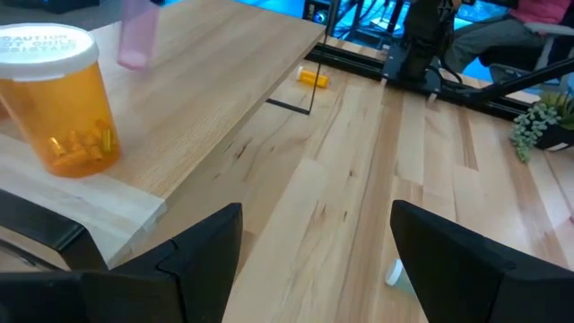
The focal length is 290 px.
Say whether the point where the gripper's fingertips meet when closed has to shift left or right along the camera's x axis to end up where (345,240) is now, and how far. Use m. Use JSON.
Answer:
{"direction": "right", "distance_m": 0.053}

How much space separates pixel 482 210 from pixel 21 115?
0.480m

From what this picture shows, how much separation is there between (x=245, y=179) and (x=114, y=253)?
0.810 feet

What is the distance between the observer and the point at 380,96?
59.6cm

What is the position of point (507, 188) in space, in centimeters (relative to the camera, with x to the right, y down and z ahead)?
(33.3, 3.8, 44.1)

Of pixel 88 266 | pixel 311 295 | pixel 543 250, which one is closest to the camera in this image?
pixel 88 266

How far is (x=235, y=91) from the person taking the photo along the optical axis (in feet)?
0.812

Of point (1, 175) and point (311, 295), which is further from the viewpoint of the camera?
point (311, 295)

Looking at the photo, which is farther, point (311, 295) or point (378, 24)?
point (378, 24)

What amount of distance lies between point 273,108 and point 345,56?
286 millimetres

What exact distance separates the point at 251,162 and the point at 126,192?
0.811 feet

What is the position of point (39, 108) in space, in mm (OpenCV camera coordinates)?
(-112, -25, 128)

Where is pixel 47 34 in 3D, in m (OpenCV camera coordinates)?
(-0.112, -0.060, 0.132)

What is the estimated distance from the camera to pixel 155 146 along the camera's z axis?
0.184m

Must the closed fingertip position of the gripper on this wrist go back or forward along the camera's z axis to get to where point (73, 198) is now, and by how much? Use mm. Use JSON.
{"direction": "forward", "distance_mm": 37}

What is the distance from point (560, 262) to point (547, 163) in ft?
0.758

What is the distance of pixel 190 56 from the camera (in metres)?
0.280

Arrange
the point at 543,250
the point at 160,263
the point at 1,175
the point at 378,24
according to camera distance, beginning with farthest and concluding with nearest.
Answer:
the point at 378,24 > the point at 543,250 > the point at 1,175 > the point at 160,263

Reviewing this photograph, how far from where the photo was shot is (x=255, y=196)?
14.02 inches

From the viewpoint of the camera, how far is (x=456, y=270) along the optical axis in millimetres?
70

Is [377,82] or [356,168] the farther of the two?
[377,82]

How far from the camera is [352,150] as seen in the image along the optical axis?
45.2 centimetres

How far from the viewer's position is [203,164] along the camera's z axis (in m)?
0.184

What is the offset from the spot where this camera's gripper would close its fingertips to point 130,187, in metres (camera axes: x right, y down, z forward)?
(-0.097, -0.006, 0.048)

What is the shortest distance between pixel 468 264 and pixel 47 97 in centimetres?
16.8

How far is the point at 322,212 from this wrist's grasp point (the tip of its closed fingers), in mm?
251

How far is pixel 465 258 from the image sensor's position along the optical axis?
2.63 inches
